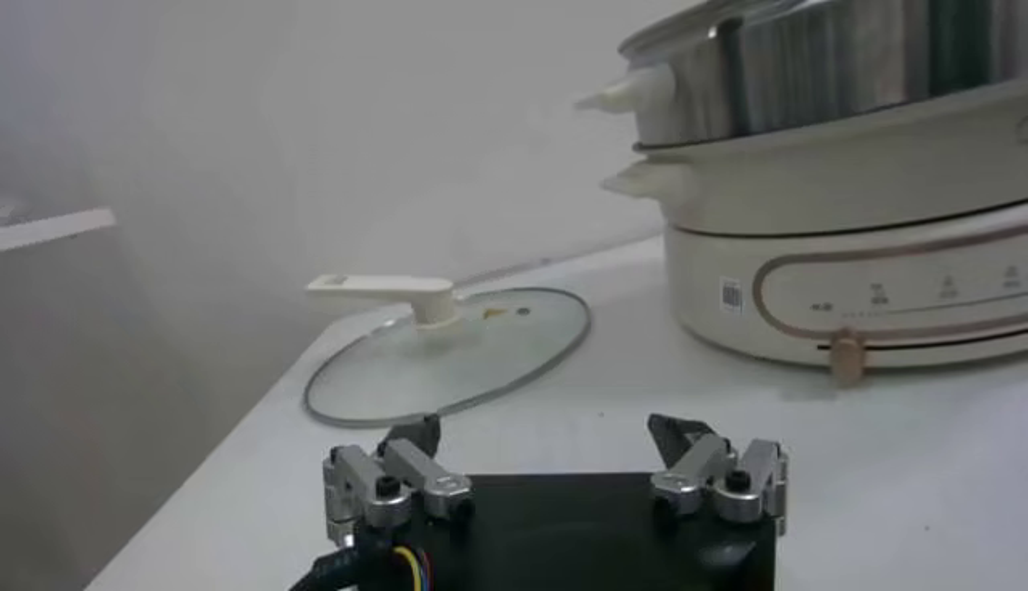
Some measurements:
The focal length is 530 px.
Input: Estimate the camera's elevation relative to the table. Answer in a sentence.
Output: The camera is 18.7 centimeters above the table.
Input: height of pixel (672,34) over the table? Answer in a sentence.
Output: Relative to the table, the height of pixel (672,34) is 21.3 centimeters.
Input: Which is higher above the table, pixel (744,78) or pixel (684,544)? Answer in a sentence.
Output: The one that's higher is pixel (744,78).
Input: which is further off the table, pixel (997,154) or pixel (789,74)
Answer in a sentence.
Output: The one that's higher is pixel (789,74).
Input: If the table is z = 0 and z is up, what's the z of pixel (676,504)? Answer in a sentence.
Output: Pixel (676,504) is 9.6 centimeters above the table.
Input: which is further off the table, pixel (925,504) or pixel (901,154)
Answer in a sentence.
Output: Of pixel (925,504) and pixel (901,154), pixel (901,154) is higher.
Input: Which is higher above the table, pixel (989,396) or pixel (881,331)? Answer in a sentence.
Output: Of pixel (989,396) and pixel (881,331), pixel (881,331) is higher.
